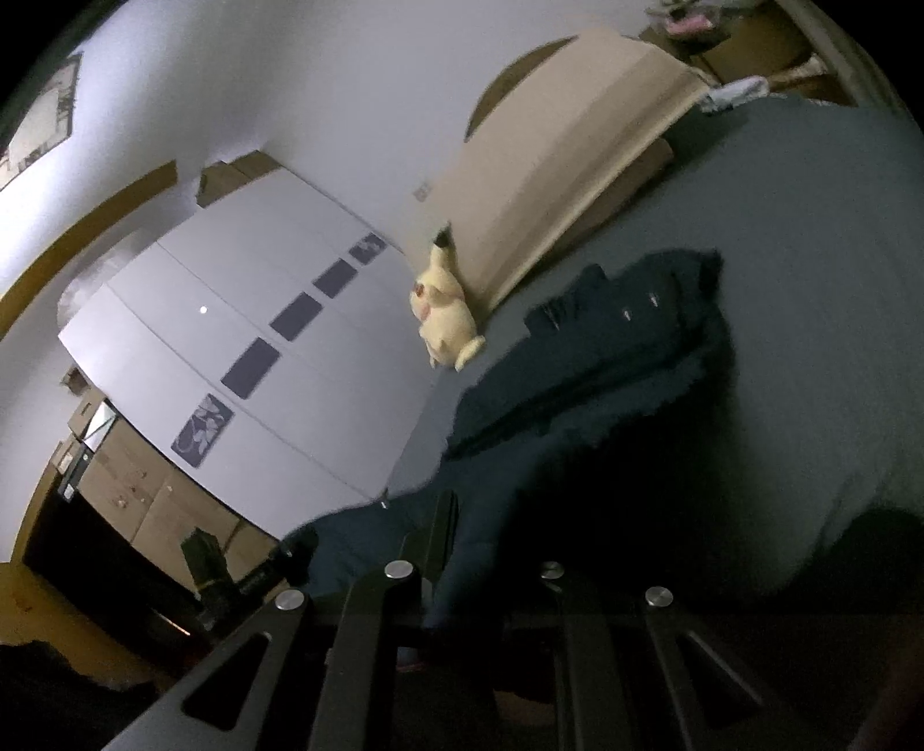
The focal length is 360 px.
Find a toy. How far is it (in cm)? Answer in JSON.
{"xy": [450, 337], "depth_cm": 92.8}
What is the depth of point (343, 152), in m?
1.684
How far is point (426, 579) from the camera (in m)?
0.084
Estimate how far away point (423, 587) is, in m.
0.083
